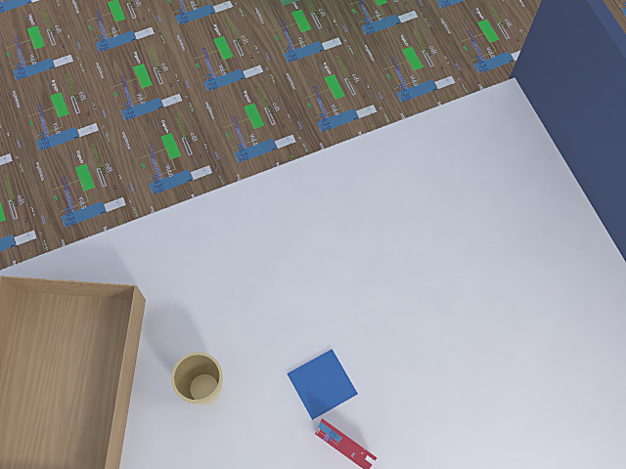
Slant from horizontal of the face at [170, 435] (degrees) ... 0 degrees
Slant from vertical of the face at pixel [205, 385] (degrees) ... 90 degrees
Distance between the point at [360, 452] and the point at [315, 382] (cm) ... 12 cm
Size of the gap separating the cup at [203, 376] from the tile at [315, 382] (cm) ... 10 cm
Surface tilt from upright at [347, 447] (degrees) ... 18 degrees
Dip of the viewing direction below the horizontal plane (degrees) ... 68 degrees
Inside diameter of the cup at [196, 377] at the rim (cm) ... 6 cm
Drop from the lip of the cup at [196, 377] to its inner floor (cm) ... 8 cm
